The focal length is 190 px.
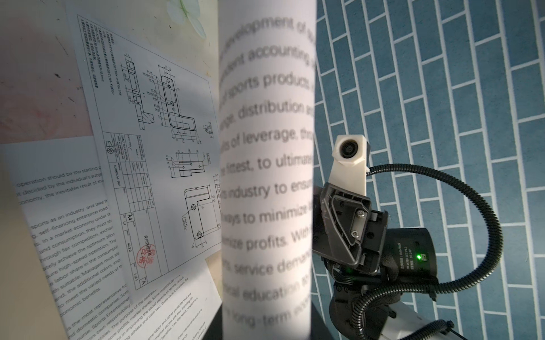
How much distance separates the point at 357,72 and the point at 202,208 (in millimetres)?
470

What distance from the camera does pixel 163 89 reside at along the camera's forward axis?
0.268 metres

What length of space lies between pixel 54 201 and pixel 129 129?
97mm

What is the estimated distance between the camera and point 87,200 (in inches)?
7.02

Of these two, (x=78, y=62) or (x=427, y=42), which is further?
(x=427, y=42)

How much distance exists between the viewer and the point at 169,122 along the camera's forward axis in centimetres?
27.0

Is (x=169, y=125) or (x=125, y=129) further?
(x=169, y=125)

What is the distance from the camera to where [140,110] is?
236mm

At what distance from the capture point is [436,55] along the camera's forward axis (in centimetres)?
40.1

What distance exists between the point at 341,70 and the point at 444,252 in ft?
1.581

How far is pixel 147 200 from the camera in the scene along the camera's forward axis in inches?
8.96

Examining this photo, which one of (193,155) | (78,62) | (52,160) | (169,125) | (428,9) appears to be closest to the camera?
(52,160)

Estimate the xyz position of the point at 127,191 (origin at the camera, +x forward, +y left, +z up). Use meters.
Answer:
(0.211, 0.152, -0.006)

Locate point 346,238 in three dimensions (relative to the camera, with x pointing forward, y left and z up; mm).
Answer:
(168, -72, -44)

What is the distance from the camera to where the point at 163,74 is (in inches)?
10.71

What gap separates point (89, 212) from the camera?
0.179m

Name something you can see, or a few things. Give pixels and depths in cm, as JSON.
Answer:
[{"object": "diagram file", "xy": [153, 148], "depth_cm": 24.4}]

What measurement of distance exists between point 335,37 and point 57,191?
592 mm
